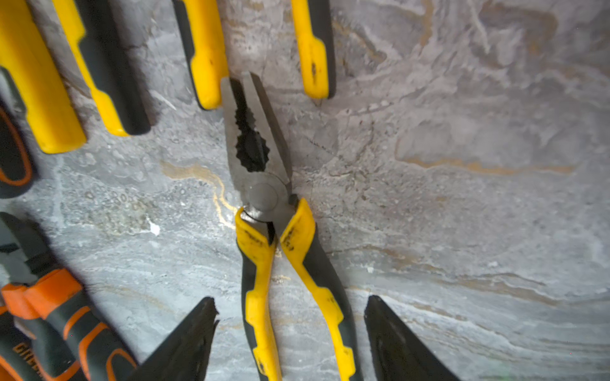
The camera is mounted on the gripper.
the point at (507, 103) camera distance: 8.2 cm
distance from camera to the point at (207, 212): 11.3 cm
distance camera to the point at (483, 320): 11.4 cm
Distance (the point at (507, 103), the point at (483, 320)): 10.3 cm
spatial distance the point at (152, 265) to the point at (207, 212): 5.3 cm
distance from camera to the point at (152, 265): 12.9 cm
